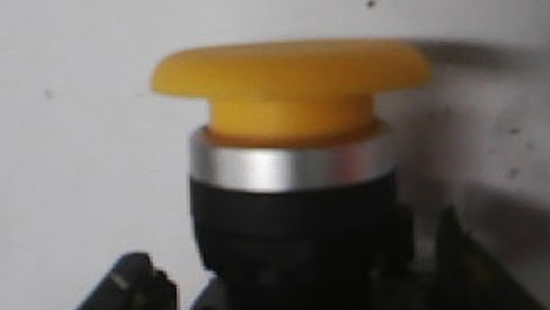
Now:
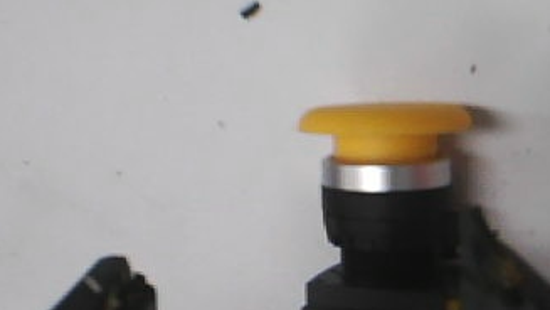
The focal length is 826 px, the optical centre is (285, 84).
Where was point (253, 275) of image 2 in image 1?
hidden
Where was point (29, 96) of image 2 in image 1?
out of view
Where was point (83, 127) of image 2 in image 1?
out of view
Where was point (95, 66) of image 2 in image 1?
out of view
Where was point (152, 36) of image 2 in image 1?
out of view
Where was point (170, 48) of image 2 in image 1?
out of view
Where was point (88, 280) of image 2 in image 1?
on the gripper
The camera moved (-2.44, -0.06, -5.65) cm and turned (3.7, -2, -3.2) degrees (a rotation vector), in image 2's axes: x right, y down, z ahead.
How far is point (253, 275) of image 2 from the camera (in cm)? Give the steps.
In image 1: hidden, so can't triangulate
Estimated depth ≈ 22.1 cm
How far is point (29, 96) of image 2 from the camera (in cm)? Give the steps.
In image 1: out of view, so can't triangulate
Estimated depth ≈ 25.2 cm
